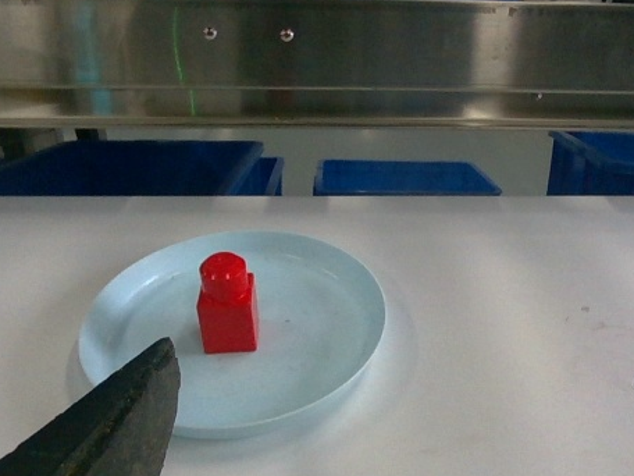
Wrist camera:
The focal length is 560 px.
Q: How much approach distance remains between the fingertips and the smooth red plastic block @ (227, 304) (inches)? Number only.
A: 6.9
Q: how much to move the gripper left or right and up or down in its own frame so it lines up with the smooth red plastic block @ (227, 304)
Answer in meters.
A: 0.088 to the left, 0.123 down
